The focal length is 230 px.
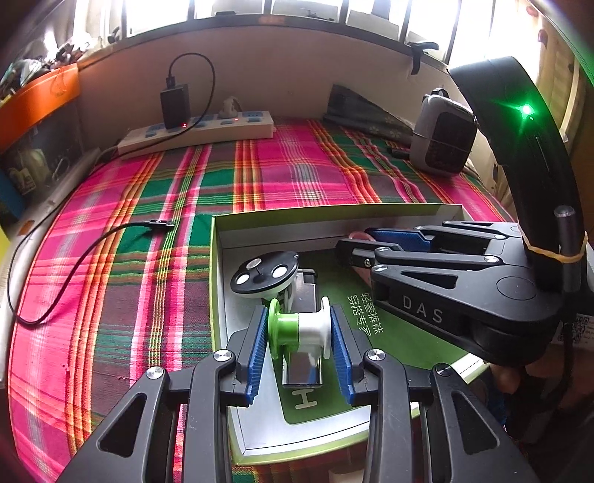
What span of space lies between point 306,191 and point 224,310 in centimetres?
15.1

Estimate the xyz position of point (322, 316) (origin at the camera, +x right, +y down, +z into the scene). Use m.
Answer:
(0.013, 0.032, 0.111)

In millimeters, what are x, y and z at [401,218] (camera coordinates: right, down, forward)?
(94, -31, 189)

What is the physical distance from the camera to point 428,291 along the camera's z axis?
0.235ft

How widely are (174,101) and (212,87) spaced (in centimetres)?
10.4

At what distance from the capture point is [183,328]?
131mm

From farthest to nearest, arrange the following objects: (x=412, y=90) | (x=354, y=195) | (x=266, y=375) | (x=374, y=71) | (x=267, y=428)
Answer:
(x=412, y=90)
(x=374, y=71)
(x=354, y=195)
(x=266, y=375)
(x=267, y=428)

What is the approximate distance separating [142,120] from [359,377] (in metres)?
0.505

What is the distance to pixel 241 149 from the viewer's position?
288 millimetres

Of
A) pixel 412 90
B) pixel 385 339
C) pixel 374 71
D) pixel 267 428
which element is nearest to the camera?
pixel 267 428

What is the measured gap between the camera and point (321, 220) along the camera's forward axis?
0.171 m

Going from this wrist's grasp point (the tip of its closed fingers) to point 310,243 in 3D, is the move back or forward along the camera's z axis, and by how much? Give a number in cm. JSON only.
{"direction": "forward", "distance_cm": 5.1}

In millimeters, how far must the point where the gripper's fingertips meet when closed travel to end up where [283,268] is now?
27

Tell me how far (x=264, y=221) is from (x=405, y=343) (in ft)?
0.433

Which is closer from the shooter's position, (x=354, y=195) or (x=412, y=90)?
(x=354, y=195)

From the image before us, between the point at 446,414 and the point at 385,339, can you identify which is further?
the point at 385,339

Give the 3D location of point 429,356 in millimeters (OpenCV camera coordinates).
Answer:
(95, 74, 132)

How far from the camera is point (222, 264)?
0.162 m

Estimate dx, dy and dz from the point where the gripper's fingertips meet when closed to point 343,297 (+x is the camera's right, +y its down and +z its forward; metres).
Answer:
(0.033, -0.004, 0.026)

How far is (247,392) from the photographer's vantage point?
2.55 inches

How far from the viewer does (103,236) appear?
165 mm

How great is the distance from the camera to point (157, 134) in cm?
27.1

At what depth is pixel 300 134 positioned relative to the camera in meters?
0.343

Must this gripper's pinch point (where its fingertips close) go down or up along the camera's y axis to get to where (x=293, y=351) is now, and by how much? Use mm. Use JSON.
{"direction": "down", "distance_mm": 20}

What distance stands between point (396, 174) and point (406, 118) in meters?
0.257

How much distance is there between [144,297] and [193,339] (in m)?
0.053

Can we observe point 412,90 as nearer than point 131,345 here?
No
